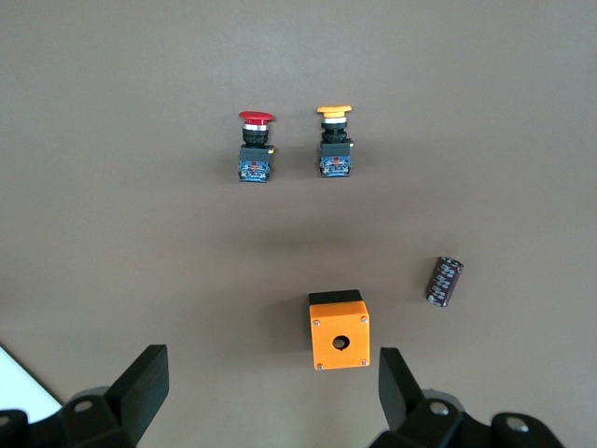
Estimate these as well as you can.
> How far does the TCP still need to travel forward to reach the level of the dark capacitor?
Approximately 30.4 centimetres.
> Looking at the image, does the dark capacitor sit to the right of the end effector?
Yes.
